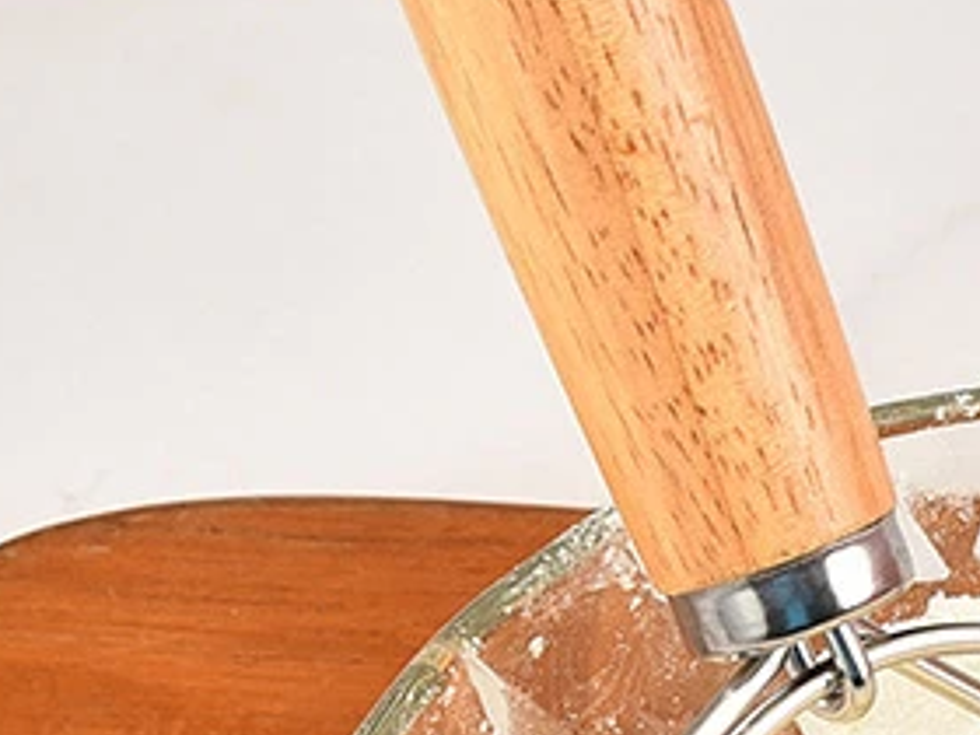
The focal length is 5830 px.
**wondering how long the metal ferrule @ (796, 593) is
Roughly is fine. Don't use digits.**
Two centimetres.

